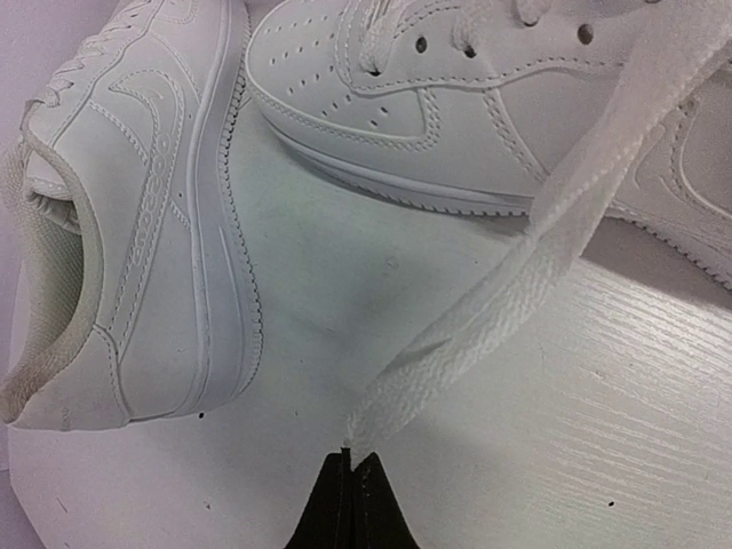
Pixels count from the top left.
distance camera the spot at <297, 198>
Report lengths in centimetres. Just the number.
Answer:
18
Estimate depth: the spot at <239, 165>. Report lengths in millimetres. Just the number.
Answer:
198
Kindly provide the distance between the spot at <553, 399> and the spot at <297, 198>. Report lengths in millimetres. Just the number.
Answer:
139
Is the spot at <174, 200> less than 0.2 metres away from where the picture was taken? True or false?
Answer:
true
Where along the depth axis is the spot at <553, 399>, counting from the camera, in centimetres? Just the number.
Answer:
12
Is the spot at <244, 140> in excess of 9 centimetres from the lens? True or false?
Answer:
true
